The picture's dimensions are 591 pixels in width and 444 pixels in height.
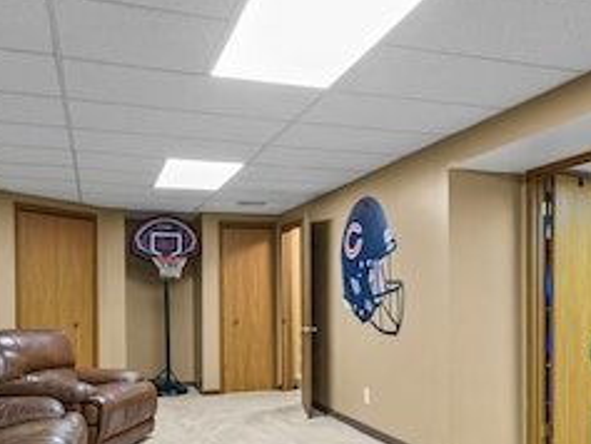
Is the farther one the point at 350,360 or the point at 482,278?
the point at 350,360

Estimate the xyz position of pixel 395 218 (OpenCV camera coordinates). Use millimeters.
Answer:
(805, 1, 4946)

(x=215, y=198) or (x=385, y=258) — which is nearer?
(x=385, y=258)

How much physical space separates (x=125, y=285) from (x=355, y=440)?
4003 mm

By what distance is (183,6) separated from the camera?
2293mm

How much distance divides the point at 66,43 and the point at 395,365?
3.31 m

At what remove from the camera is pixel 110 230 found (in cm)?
746

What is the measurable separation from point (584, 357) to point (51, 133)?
381cm

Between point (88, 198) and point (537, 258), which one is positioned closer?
point (537, 258)

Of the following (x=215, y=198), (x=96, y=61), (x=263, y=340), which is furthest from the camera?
(x=263, y=340)

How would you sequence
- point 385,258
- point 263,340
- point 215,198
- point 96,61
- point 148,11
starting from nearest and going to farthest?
1. point 148,11
2. point 96,61
3. point 385,258
4. point 215,198
5. point 263,340

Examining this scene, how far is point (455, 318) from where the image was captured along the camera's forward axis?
13.5 feet

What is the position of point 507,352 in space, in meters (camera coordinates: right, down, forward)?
(1.49, 0.93, 4.19)

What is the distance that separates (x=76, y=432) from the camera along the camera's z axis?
3.65m

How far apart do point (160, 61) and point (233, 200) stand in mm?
4165

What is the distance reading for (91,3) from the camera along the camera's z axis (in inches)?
90.2

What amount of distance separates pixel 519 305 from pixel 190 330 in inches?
196

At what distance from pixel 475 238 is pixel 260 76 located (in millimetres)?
1993

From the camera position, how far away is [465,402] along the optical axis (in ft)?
13.3

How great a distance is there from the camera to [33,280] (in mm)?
6704

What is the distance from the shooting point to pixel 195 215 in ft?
26.1

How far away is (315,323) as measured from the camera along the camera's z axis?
6370 millimetres

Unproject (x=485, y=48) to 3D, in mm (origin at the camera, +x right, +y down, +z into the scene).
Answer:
(782, -685, 2608)
